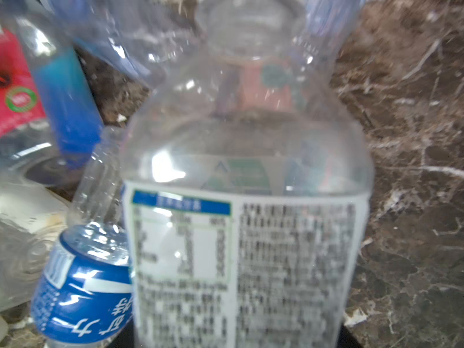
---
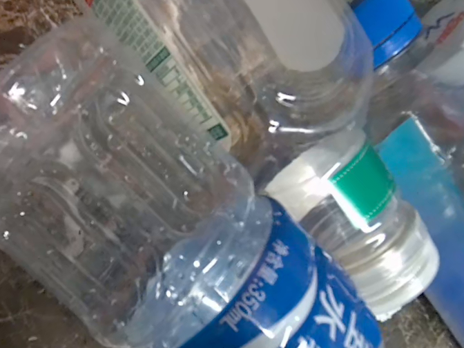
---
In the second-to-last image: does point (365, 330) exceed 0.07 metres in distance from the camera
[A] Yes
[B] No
A
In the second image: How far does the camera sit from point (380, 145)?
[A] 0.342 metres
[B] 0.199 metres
B
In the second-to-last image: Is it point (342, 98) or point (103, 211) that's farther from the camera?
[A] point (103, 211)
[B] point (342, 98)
B
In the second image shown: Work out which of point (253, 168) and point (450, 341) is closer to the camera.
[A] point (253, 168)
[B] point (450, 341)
A
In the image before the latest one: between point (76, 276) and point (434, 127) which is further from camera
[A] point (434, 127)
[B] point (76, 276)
A
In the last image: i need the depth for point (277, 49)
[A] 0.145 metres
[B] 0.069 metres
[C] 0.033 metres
A
